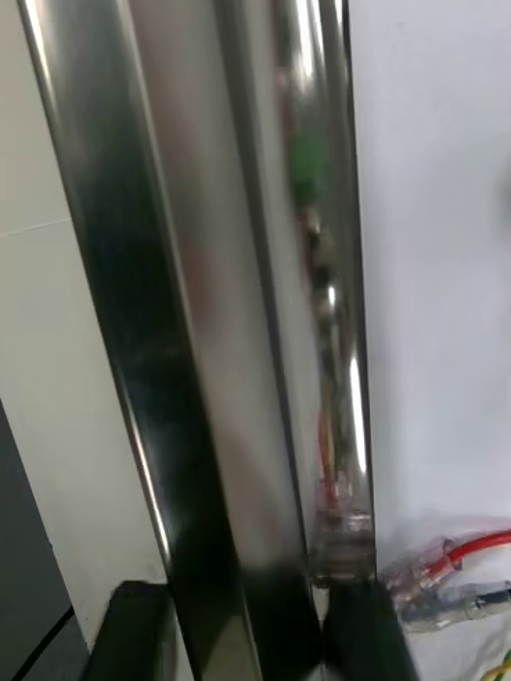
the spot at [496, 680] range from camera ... 11 cm.
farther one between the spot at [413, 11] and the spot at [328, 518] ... The spot at [328, 518].
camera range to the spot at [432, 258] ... 8 cm.
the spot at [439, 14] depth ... 7 cm.
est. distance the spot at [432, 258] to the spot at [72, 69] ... 5 cm.
